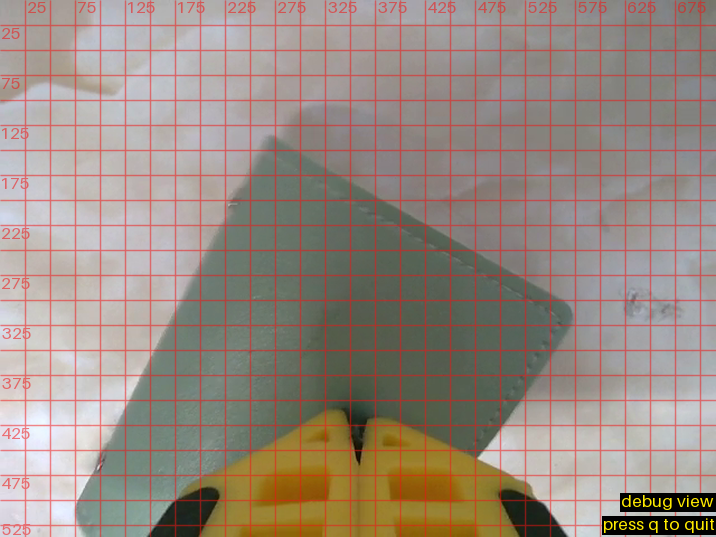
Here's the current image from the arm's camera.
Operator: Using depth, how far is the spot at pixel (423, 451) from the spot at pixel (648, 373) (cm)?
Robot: 7.3 cm
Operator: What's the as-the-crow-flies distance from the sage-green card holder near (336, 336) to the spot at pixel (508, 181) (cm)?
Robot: 5.3 cm
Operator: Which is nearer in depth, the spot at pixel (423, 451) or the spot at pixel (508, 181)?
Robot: the spot at pixel (423, 451)
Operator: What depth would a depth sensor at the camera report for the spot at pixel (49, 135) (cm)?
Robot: 10.2 cm
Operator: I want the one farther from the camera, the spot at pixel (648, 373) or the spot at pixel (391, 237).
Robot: the spot at pixel (648, 373)
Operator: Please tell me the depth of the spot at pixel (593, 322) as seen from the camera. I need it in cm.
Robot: 10.8 cm
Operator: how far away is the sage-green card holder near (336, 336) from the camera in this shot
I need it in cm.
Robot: 9.4 cm
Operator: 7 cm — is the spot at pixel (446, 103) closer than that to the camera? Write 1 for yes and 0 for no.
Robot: 0
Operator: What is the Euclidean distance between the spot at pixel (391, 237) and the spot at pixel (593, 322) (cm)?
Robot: 5.8 cm
